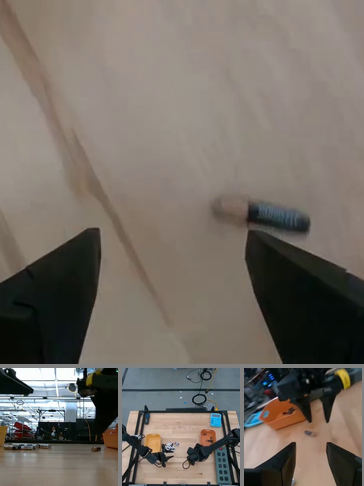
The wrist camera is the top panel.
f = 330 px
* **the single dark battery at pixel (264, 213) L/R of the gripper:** Right.
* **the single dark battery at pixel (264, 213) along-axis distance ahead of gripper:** 42 millimetres.
